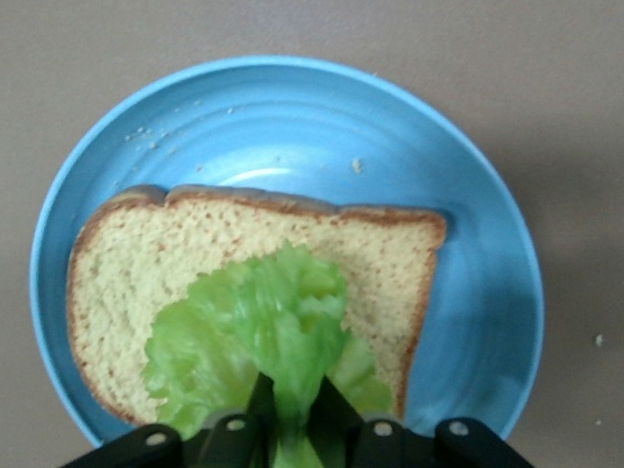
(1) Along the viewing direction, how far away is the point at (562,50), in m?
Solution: About 0.162 metres
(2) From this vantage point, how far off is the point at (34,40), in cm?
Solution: About 19.0 centimetres
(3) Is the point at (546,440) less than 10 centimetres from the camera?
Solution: Nope
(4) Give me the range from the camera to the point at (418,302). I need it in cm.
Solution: About 16.9 centimetres
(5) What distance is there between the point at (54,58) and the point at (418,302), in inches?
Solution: About 7.1 inches
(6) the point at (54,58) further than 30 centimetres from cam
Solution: Nope
